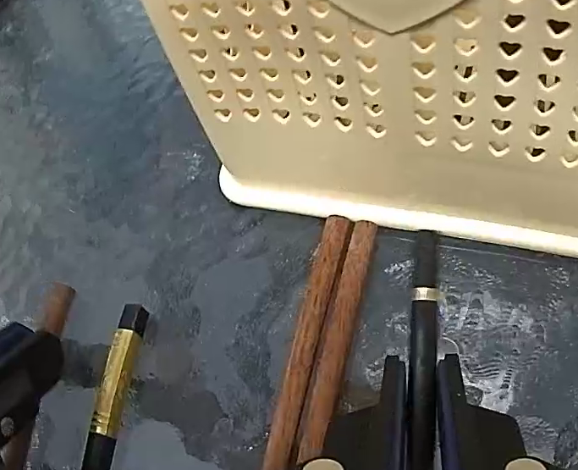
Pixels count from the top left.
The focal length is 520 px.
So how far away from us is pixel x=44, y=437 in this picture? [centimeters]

14 centimetres

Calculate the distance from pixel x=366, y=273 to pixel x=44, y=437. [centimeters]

11 centimetres

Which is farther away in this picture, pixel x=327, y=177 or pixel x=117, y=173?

Pixel x=117, y=173

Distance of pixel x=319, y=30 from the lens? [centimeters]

10 centimetres

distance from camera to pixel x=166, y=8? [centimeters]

11 centimetres

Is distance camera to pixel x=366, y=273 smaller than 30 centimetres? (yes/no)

Yes

